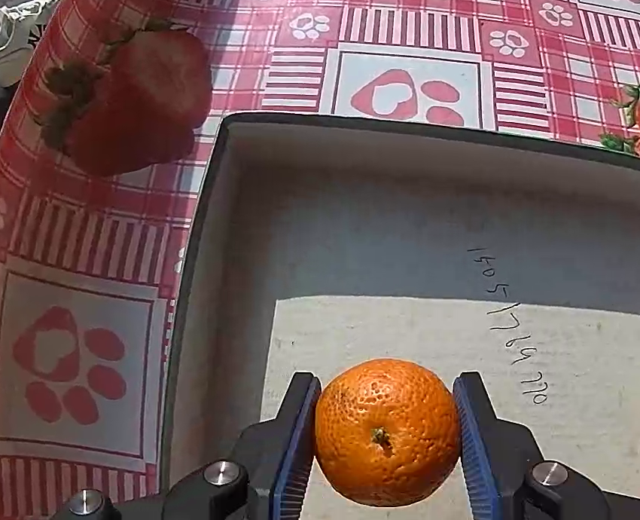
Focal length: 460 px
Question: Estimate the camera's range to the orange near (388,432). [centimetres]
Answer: 9.3 centimetres

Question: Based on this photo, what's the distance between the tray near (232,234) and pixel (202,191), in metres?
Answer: 0.028 metres

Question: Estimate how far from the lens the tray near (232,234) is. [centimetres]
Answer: 17.3 centimetres

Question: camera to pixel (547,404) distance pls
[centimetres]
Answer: 14.9 centimetres

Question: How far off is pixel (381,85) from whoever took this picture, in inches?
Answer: 7.6 inches

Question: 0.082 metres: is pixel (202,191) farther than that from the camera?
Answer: yes

